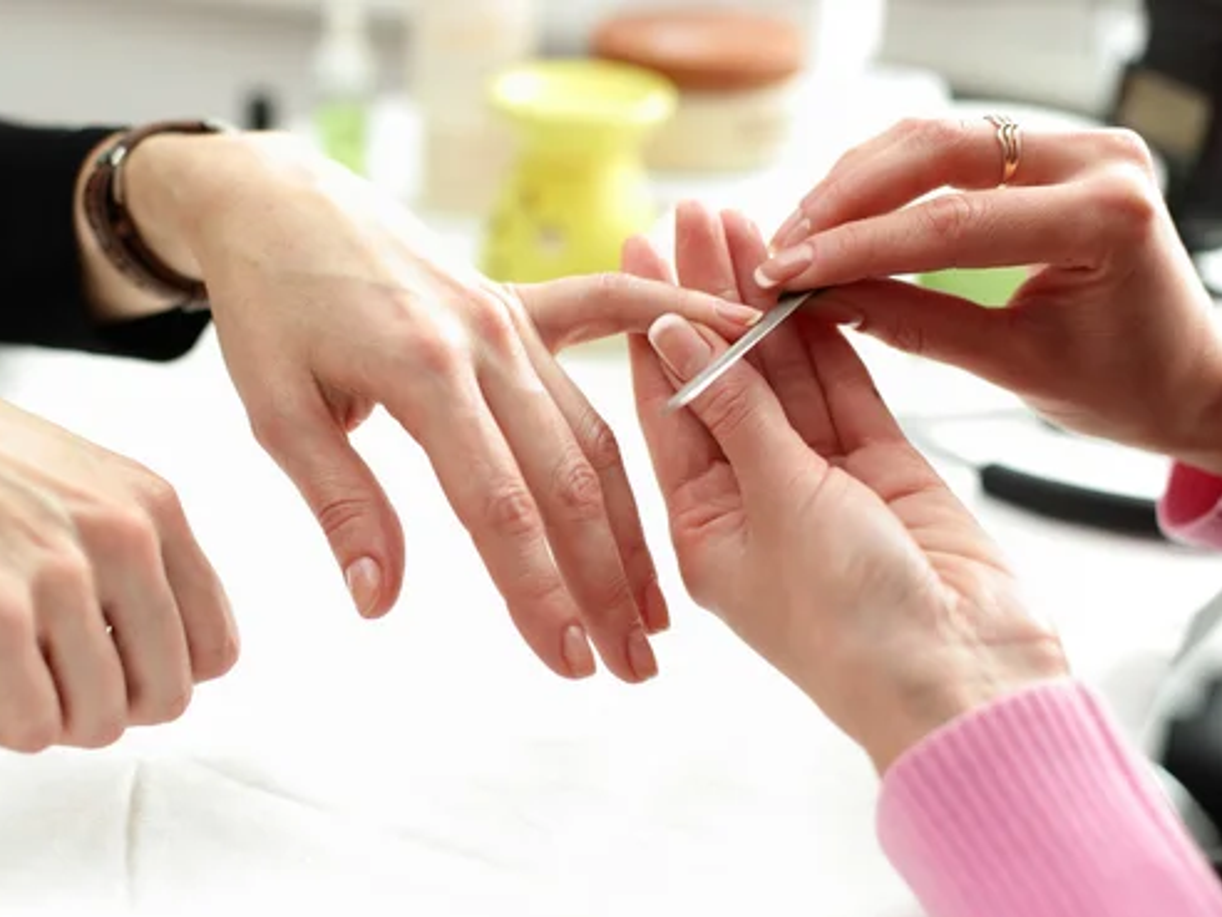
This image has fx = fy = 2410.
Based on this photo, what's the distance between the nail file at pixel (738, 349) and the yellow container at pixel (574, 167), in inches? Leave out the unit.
12.7
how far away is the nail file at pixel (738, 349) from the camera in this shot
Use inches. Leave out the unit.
32.5
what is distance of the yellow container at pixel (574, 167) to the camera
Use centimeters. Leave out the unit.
112.8
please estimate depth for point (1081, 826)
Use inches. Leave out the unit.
27.9
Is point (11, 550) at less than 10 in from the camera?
No.
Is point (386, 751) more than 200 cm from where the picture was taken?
No.
